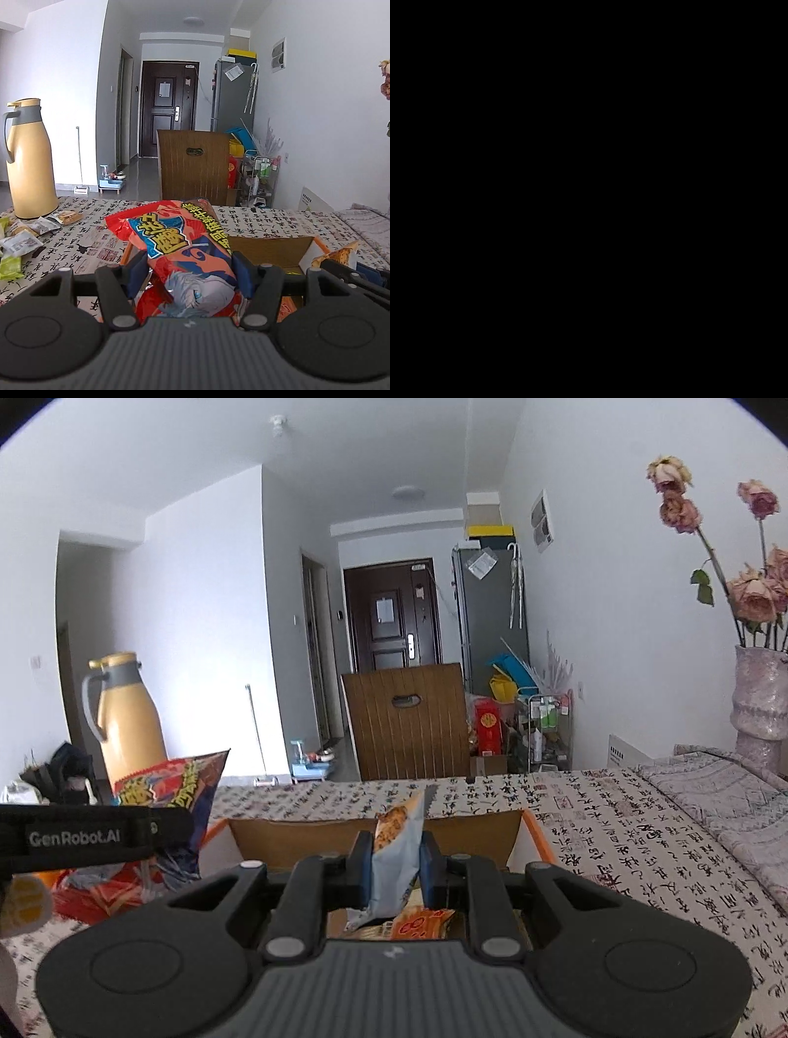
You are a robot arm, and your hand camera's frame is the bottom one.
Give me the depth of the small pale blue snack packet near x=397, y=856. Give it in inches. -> About 4.4 in
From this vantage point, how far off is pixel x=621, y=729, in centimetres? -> About 123.3 cm
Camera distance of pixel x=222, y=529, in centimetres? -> About 232.7 cm
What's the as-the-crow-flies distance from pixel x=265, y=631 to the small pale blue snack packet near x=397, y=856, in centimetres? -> About 279.3 cm
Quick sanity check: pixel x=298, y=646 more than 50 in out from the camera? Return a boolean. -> True
